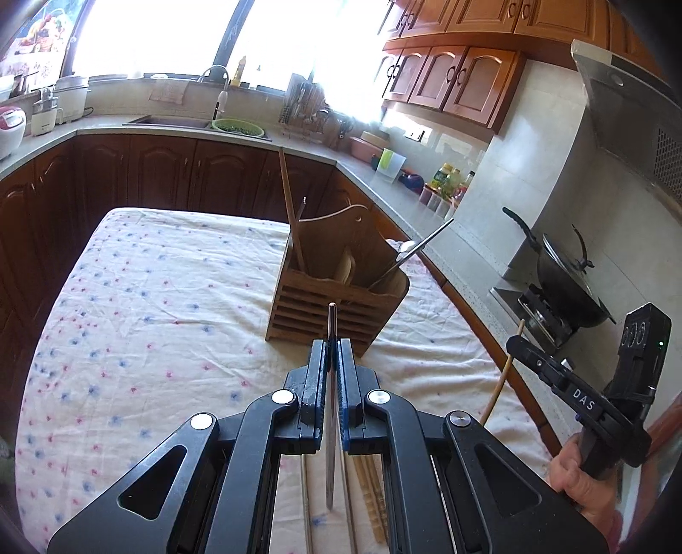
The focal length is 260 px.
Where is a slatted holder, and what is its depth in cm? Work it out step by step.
Pixel: (344, 285)
Edges: (280, 265), (407, 291)
Apparent size = sqrt((407 - 280)^2 + (291 - 265)^2) = 130 px
True size: about 14.8 cm
Depth = focal length * true size / apparent size = 260 * 14.8 / 130 = 29.6 cm
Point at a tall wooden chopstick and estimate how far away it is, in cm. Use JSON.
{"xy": [510, 358], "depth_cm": 18.6}
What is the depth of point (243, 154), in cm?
111.6
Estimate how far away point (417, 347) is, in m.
0.422
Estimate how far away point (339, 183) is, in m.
1.233
